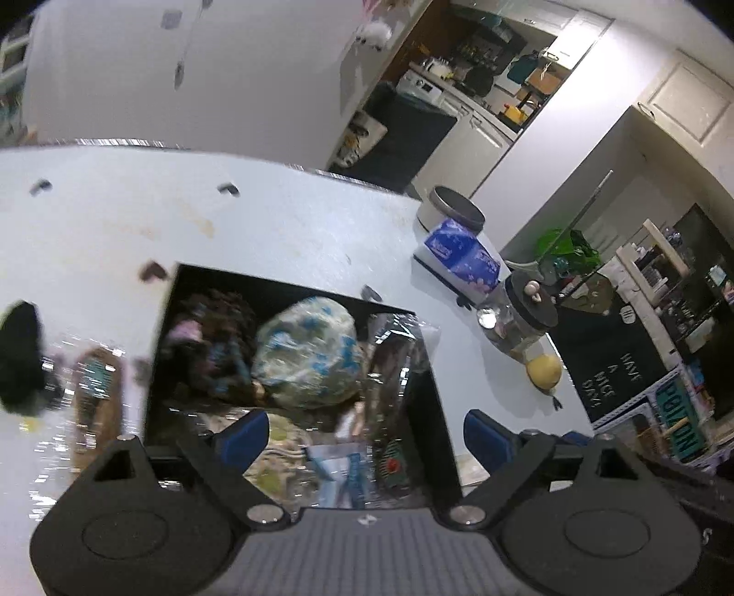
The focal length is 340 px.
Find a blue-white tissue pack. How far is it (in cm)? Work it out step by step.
Position in the image: (452, 251)
Edges: (429, 234), (496, 286)
Size in pixels = √((496 − 429)² + (286 − 234)²) = 85 px
Physical size ≈ 11.8 cm
Distance = focal length × physical size ÷ size in pixels = 340 × 11.8 ÷ 85 = 47.2 cm
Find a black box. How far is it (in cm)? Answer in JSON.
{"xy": [269, 296], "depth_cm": 24.7}
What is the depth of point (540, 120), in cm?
142.3
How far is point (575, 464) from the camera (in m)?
0.08
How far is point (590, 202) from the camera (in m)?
1.28
